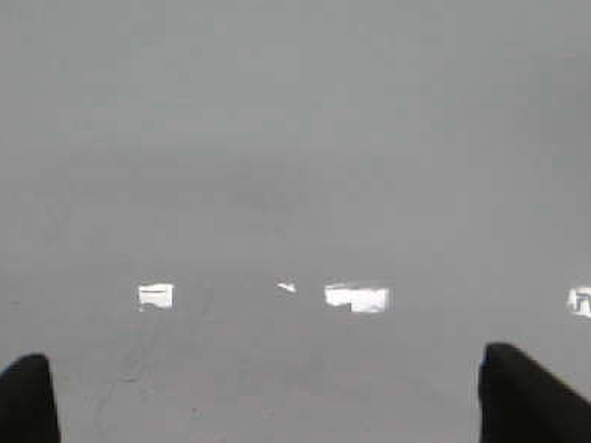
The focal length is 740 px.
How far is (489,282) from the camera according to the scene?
0.33m

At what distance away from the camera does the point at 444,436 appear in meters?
0.33

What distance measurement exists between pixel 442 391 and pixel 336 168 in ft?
0.35

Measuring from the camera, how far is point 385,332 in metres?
0.32

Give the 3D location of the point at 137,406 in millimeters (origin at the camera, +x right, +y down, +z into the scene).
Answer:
(-67, 79, 317)

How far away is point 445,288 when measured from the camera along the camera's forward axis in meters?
0.33

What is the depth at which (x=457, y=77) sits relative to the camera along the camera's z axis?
326 mm

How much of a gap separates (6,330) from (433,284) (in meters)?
0.18

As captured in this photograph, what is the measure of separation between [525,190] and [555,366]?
7.7 centimetres

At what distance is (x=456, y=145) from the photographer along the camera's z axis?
32.6cm

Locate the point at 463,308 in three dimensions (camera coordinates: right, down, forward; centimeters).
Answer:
(7.3, 3.8, 32.5)

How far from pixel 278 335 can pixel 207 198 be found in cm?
6.7

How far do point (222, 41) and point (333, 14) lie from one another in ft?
0.17

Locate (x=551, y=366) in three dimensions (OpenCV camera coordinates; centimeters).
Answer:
(11.0, 6.3, 32.7)

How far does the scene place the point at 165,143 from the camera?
12.51 inches

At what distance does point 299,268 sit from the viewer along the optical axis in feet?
1.05

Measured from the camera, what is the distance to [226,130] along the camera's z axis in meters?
0.32

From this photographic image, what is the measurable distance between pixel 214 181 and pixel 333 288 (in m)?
0.07
